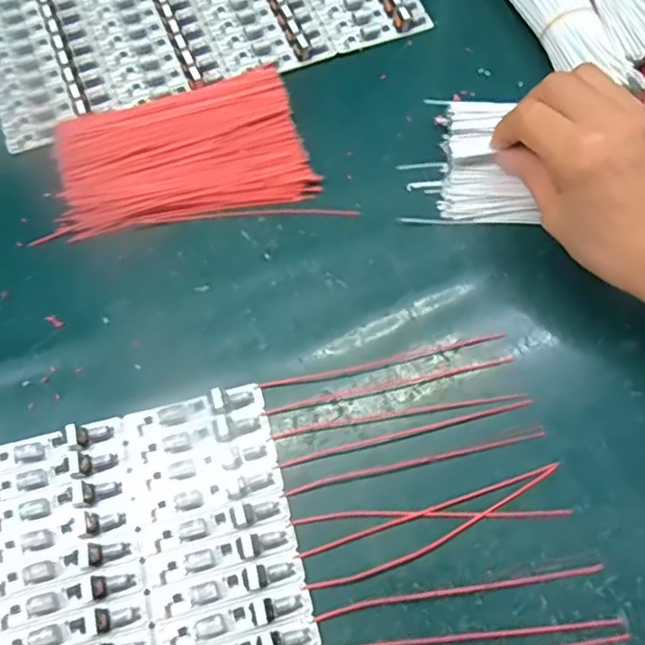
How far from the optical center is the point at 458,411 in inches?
13.28

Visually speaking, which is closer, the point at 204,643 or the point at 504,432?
the point at 204,643

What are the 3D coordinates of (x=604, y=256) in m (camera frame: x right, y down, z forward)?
(0.147, -0.034, 0.327)

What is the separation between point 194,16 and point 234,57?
0.045 meters

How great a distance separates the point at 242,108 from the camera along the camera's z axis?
402 millimetres

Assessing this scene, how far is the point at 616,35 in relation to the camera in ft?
1.313

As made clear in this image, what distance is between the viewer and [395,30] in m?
0.438

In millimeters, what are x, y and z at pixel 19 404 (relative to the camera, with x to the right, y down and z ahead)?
(-163, 44, 336)

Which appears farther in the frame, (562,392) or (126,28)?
(126,28)

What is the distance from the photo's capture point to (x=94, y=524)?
310 millimetres

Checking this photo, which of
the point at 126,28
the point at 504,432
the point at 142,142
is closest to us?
the point at 504,432

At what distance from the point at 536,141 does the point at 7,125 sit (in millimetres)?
321

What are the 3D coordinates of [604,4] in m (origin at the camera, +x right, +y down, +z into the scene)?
(0.183, -0.207, 0.409)

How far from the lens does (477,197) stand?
384mm

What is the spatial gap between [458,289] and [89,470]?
22.5 cm

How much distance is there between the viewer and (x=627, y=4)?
39.7cm

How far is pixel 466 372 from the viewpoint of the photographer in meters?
0.349

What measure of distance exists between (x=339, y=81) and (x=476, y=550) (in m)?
0.305

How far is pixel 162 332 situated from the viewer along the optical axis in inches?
14.03

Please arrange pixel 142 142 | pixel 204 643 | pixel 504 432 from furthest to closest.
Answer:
pixel 142 142
pixel 504 432
pixel 204 643

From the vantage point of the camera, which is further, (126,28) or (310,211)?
(126,28)

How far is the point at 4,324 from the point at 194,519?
6.20 inches

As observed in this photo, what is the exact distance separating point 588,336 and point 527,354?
0.039 m
